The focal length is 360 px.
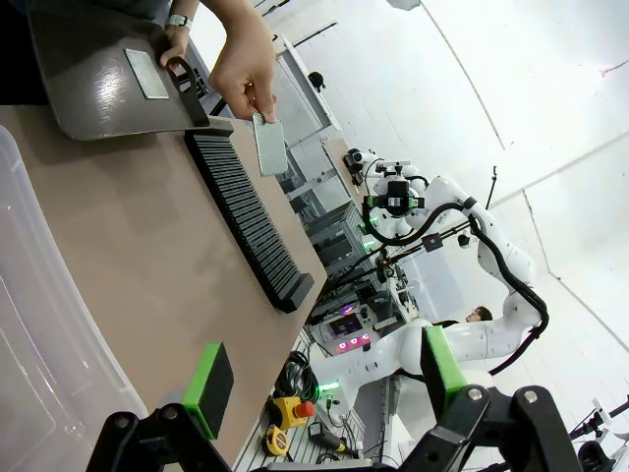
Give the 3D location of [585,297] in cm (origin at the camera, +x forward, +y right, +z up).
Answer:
(316.9, 305.3, -63.5)

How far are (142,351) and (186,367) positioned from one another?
0.259ft

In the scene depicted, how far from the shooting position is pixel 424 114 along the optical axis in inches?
155.49

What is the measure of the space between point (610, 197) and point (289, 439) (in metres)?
4.978

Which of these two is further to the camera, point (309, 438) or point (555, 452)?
point (309, 438)

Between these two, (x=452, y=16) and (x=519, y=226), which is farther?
(x=519, y=226)

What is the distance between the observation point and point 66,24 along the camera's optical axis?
0.405m

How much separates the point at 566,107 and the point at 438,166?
74.06 inches

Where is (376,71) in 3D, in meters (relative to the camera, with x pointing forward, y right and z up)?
(3.893, 0.743, 2.031)

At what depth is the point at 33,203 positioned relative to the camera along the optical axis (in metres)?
0.243

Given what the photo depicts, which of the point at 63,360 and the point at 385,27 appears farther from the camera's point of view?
the point at 385,27

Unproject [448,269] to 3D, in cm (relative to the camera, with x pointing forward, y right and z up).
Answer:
(268.7, 106.1, -22.8)

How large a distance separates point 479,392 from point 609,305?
13.387ft

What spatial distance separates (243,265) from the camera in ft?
2.431

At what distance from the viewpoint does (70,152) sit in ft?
1.358

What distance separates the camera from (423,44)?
11.896ft

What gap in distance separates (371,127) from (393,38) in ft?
3.739

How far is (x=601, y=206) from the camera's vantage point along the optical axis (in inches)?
143.07

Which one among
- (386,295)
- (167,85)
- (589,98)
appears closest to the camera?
(167,85)

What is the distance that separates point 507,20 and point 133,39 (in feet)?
14.152

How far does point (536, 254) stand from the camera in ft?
13.589

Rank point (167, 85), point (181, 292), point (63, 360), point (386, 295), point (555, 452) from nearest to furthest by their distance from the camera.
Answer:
point (555, 452)
point (63, 360)
point (181, 292)
point (167, 85)
point (386, 295)

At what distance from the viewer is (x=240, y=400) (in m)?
0.535
